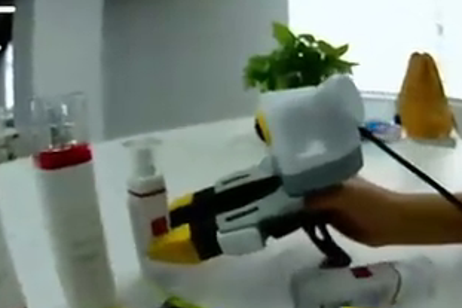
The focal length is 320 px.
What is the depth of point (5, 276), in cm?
15.7
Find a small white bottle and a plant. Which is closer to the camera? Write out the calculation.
Small white bottle: at (147, 203), depth ≈ 25.7 cm
Plant: at (303, 61), depth ≈ 90.8 cm
Depths: 25.7 < 90.8
Answer: small white bottle
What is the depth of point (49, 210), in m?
0.196
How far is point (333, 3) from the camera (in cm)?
220.2
